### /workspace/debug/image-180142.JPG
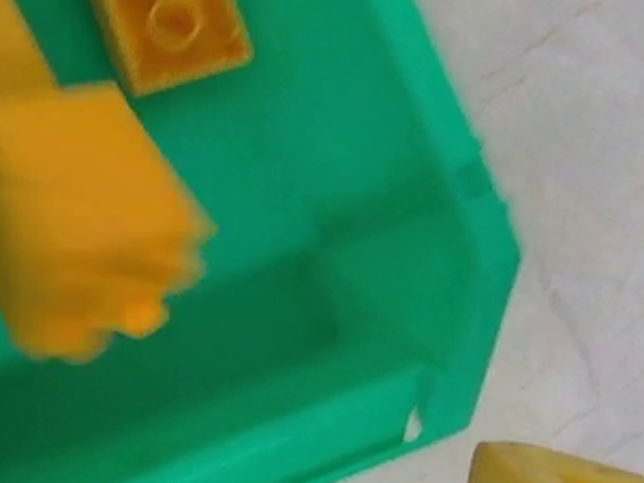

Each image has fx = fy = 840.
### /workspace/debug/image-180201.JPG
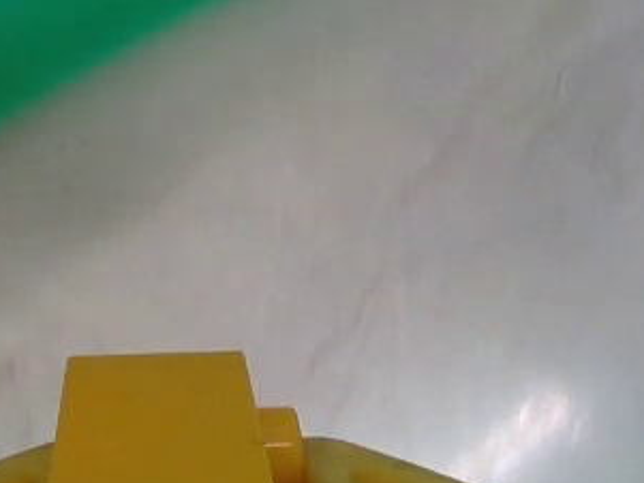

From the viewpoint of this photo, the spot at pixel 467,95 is 7.7 inches away.
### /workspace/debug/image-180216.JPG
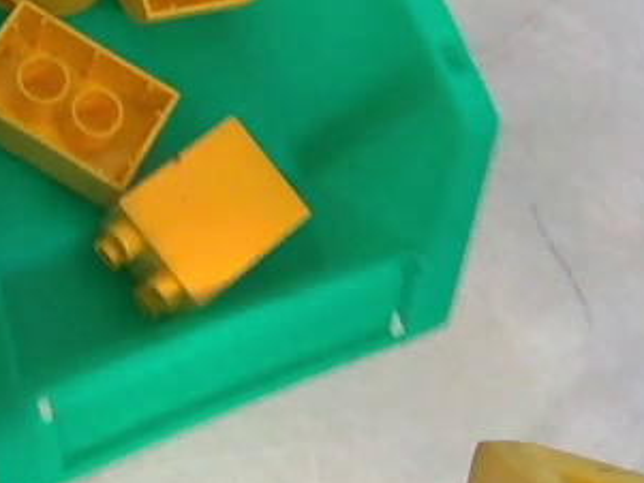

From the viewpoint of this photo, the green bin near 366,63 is 8.2 inches away.
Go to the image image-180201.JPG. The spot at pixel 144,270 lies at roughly 7.0 inches from the camera.
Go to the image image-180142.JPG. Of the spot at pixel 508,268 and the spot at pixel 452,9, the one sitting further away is the spot at pixel 452,9.
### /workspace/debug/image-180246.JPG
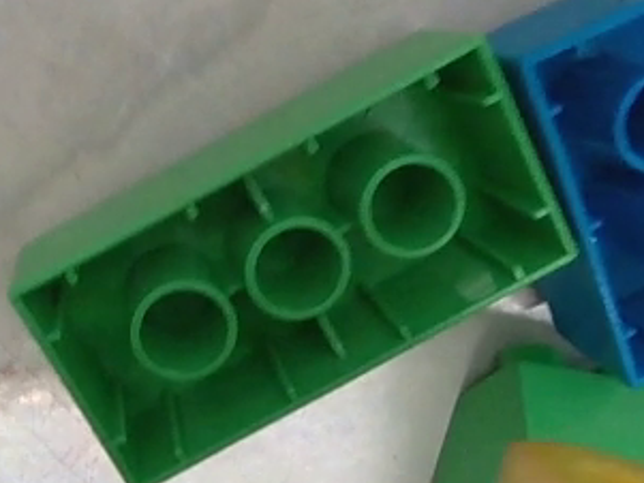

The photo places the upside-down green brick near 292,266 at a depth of 4.5 inches.
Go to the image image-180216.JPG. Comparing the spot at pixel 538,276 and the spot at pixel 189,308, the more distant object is the spot at pixel 538,276.
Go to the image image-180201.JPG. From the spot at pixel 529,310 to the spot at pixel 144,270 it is 3.4 inches.
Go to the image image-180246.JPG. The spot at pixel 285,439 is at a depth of 5.3 inches.
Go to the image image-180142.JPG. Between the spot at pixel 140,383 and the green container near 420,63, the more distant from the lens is the spot at pixel 140,383.
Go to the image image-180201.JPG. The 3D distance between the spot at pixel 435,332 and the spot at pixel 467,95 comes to 2.1 inches.
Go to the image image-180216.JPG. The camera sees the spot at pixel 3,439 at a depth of 6.3 inches.
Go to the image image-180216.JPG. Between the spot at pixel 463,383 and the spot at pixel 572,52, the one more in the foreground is the spot at pixel 463,383.
